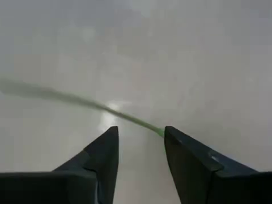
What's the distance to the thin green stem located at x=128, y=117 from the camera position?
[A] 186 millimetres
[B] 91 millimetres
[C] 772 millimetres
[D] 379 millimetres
[A] 186 millimetres
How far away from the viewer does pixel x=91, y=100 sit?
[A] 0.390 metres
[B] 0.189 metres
[B] 0.189 metres
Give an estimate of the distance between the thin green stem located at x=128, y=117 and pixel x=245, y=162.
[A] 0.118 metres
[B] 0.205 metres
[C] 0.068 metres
[A] 0.118 metres
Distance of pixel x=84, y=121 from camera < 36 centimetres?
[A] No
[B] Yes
[B] Yes
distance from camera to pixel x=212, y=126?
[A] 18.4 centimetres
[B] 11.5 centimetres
[A] 18.4 centimetres
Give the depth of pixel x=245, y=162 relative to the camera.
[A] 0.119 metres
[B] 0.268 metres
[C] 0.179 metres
[C] 0.179 metres
